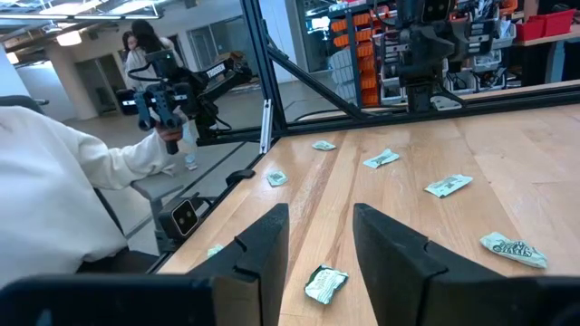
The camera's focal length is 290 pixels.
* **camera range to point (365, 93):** 2509 millimetres
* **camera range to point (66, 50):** 4457 millimetres
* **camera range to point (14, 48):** 4288 millimetres
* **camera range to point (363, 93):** 2519 millimetres
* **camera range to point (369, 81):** 2455 millimetres
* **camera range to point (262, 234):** 77 millimetres
